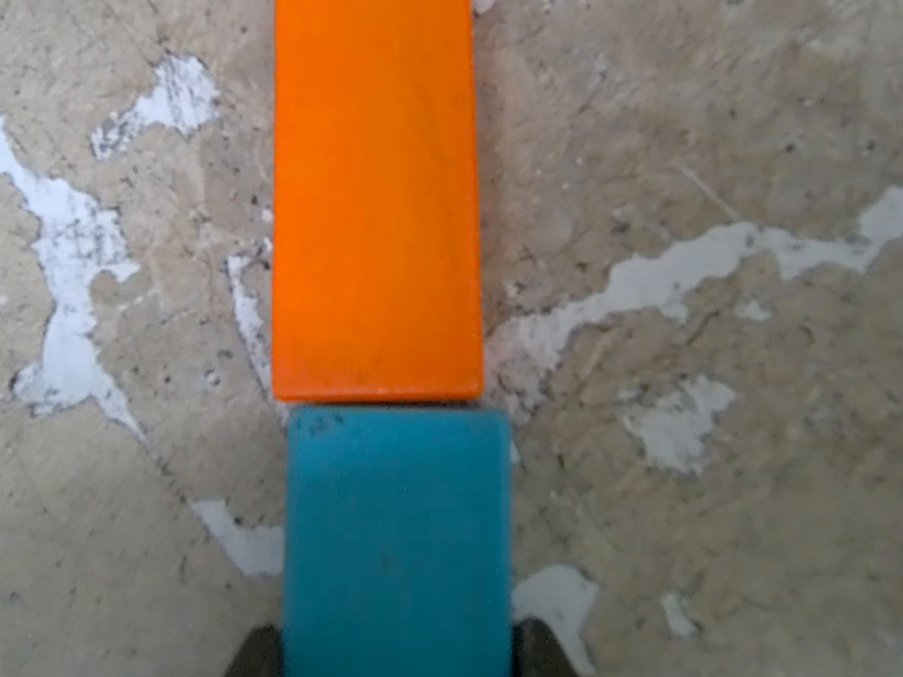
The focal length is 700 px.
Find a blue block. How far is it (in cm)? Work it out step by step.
Pixel: (393, 618)
Endpoints: (283, 646), (510, 650)
Span in the image = sqrt((510 - 283)^2 + (650 - 646)^2) = 227 px
True span ≈ 2.8 cm
Depth = focal length * true span / span in the image = 700 * 2.8 / 227 = 8.6 cm
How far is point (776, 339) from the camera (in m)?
0.10
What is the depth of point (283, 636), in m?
0.09
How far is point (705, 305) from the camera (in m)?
0.10
